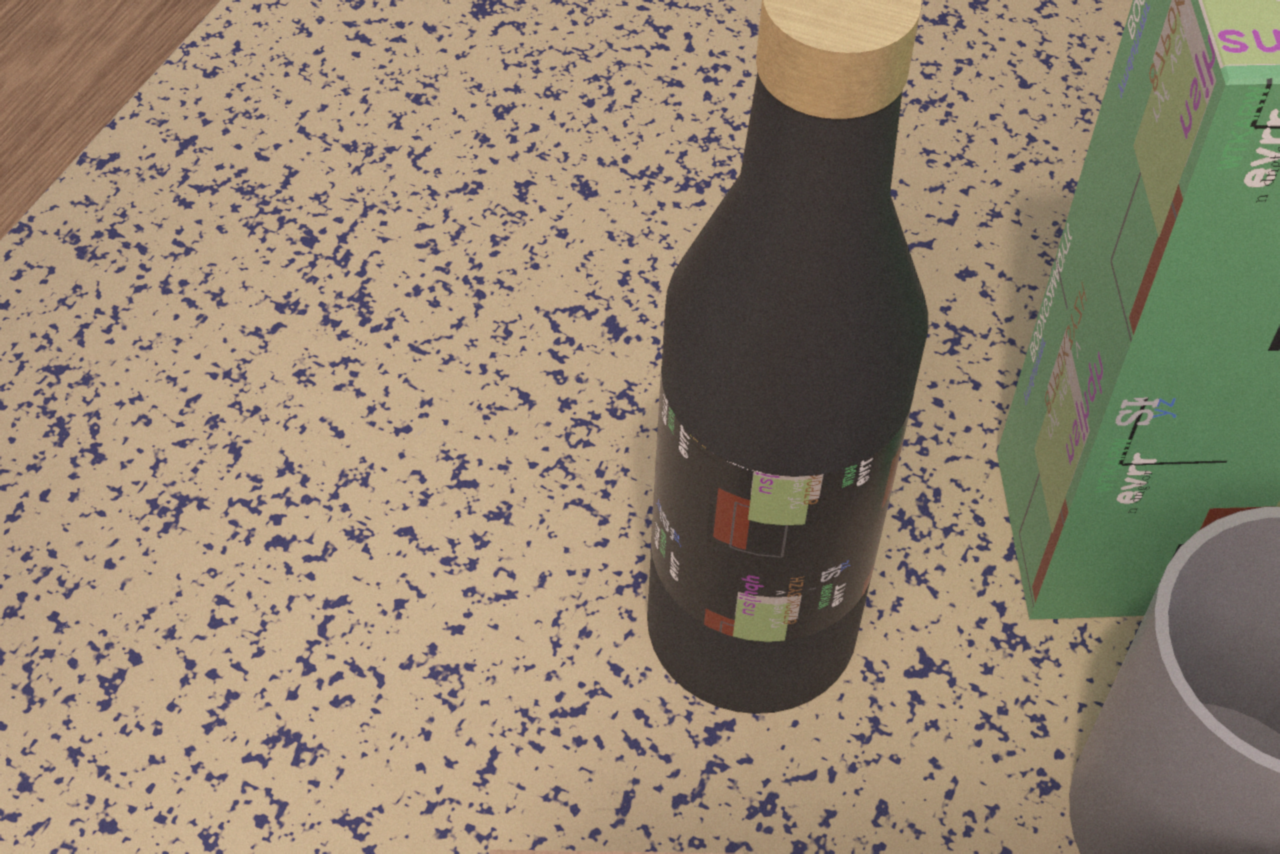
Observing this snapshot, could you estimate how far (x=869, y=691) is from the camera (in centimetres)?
54.6

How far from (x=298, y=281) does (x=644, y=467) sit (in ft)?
0.43

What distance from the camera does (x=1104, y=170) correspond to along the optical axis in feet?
1.56

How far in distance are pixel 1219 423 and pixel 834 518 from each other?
0.10 metres

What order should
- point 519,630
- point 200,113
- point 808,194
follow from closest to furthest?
point 808,194 < point 519,630 < point 200,113

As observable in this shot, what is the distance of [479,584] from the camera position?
1.846 ft

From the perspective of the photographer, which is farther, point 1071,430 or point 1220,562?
point 1071,430

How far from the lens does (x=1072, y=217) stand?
0.50 m

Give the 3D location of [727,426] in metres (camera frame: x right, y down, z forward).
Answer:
(0.020, 0.000, 0.440)

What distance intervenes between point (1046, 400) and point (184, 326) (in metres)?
0.27

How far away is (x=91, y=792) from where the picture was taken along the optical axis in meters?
0.52

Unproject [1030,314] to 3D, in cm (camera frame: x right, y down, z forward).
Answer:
(12.5, -3.6, 62.7)

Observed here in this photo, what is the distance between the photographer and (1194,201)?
0.42 meters

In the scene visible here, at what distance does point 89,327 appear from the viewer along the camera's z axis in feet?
2.01

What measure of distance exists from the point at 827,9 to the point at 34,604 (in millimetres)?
306

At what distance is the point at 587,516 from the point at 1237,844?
0.683 ft

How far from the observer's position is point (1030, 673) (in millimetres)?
550

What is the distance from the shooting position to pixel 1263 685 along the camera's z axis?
526mm

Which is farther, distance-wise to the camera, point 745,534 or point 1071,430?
point 1071,430

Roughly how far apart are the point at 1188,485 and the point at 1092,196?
81mm

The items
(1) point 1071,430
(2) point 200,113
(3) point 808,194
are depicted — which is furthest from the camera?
(2) point 200,113

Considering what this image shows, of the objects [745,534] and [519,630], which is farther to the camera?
[519,630]

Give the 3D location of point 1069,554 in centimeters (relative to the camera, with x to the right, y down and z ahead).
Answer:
(11.6, 3.4, 53.2)
